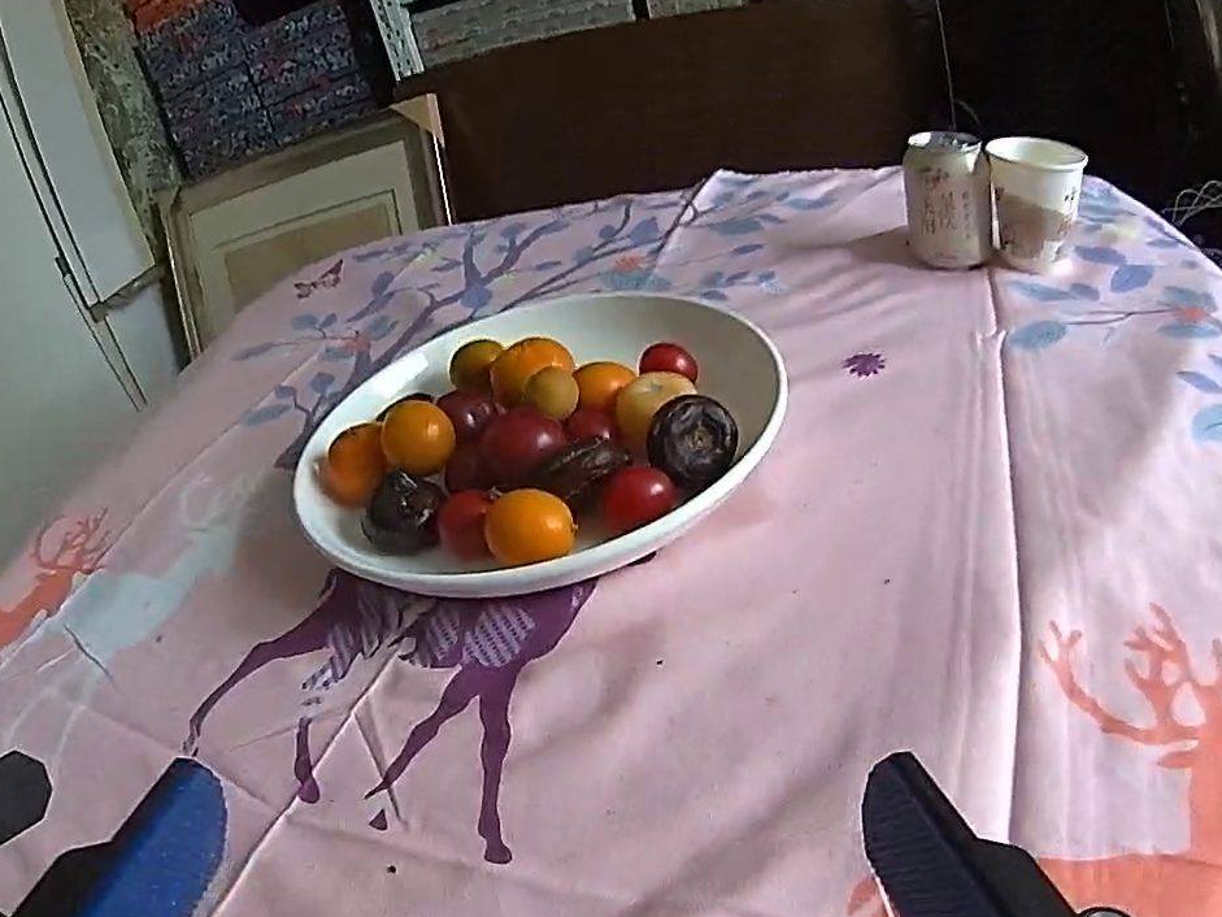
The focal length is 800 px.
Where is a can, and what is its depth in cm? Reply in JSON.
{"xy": [942, 166], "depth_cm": 44.8}
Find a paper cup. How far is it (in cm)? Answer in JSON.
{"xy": [1035, 178], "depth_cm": 41.2}
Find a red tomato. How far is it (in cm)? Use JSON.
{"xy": [639, 495], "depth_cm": 33.4}
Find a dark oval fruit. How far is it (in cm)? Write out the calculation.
Location: (696, 431)
Opposite edges: (661, 408), (724, 472)
Size in the image = √((724 − 661)² + (472 − 408)²) = 90 px
Real size ≈ 4.0 cm
Depth = focal length × real size ÷ size in the image = 800 × 4.0 ÷ 90 = 35.6 cm
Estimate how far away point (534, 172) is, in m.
1.280
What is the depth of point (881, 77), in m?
1.020
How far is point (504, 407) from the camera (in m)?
0.429
